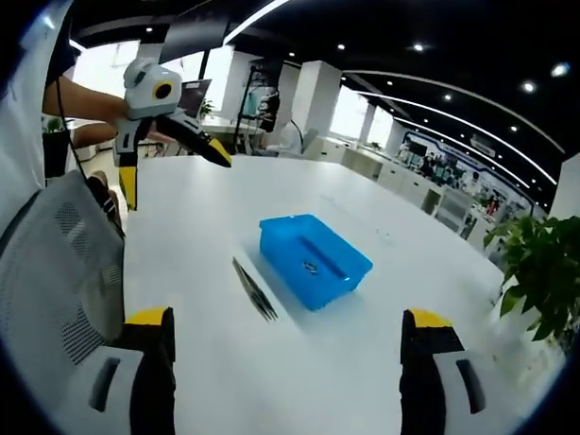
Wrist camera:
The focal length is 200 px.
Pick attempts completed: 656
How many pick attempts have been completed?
656 pick attempts
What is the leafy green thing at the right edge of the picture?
A plant
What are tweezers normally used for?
Picking up small things
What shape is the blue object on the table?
It is roughly rectangular, with an open top.
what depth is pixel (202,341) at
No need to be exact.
About 18 cm.
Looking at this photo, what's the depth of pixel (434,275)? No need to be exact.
About 40 cm.
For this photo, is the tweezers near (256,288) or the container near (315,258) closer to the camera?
The tweezers.
